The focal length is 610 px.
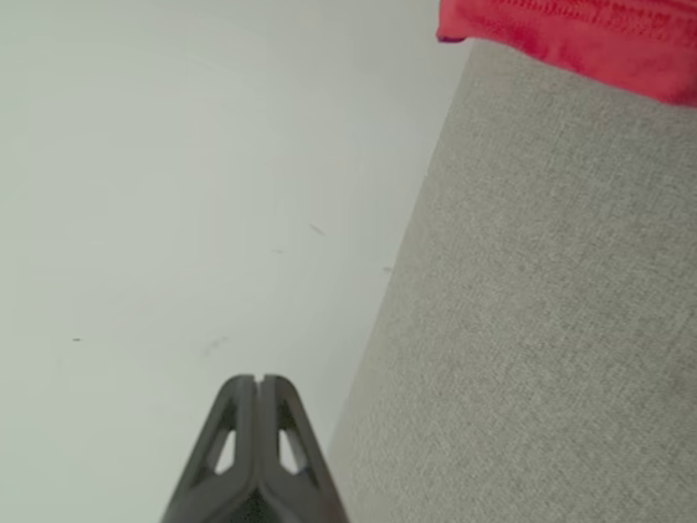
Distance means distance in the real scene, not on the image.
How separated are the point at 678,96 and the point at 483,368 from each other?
139mm

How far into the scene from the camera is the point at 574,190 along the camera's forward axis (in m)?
0.21

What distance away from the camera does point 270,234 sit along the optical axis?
1.649 feet

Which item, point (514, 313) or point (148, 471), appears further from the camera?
point (148, 471)

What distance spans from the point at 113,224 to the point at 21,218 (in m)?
0.07

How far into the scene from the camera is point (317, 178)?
50.3 centimetres

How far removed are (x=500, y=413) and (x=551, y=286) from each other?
5.0 cm

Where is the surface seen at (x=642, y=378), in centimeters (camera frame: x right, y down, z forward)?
(8.0, 3.2, 17.7)

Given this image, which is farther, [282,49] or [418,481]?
[282,49]

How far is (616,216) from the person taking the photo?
0.20m

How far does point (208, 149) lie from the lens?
484mm

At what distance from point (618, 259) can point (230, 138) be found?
1.159ft

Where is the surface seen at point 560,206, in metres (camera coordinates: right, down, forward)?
(0.071, -0.018, 0.221)

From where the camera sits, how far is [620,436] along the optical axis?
0.18m

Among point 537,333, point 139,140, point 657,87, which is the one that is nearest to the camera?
point 657,87

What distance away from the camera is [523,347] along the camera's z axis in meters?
0.23

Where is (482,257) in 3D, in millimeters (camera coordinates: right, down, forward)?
(54, -1, 264)

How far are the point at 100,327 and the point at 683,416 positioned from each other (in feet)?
1.44

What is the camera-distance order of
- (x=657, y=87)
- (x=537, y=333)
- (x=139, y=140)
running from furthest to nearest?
(x=139, y=140)
(x=537, y=333)
(x=657, y=87)

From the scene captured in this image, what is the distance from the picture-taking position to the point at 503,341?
0.24 meters

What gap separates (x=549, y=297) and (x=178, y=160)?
344 mm

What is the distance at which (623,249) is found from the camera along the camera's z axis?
190 millimetres
